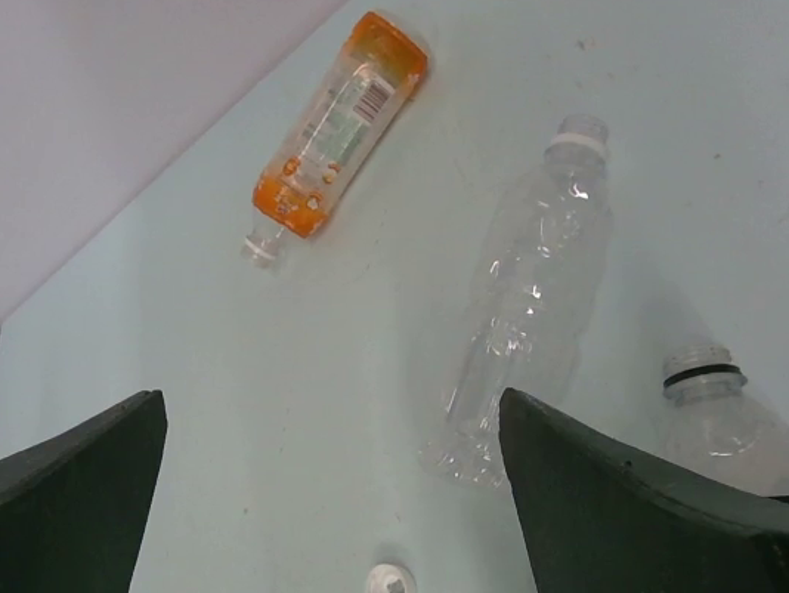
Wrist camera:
**Set the gripper width for the bottle at (378, 67): how wide is it? Say it as you would aloud.**
two inches

**Give an estimate of the overall length of the bottle at (378, 67). Say it as you would aloud.**
eight inches

**Which is closer to the camera if you compare the small white cap at (392, 587) and the bottle at (378, 67)?**
the small white cap

